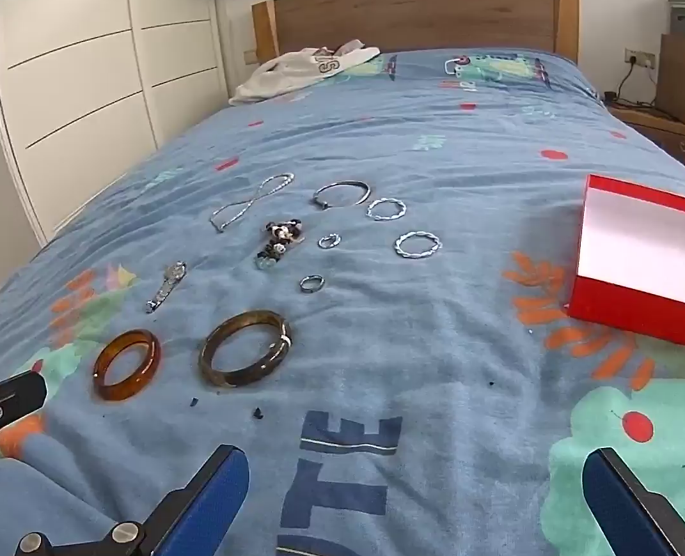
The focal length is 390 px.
Point column 272, row 277 and point column 272, row 519: which is further from the camera?
(A) point column 272, row 277
(B) point column 272, row 519
A
Find the distance between point column 507, row 269 and the silver watch near column 165, row 284.
(A) 2.3 in
(B) 7.4 in
(C) 13.2 in
(D) 4.2 in
C
So how far away from us is the silver watch near column 165, row 284 in this picture?
(A) 7.2 in
(B) 15.5 in
B
How much distance separates the camera from point column 354, row 195?
(A) 101.5 in
(B) 18.4 in
(C) 32.5 in
(D) 57.4 in
B
So how far away from us is point column 231, row 167 in this picture?
(A) 10.9 in
(B) 16.8 in
(C) 7.1 in
(D) 25.7 in
D
Is point column 527, row 387 further back in the scene than point column 542, row 88?
(A) Yes
(B) No
B
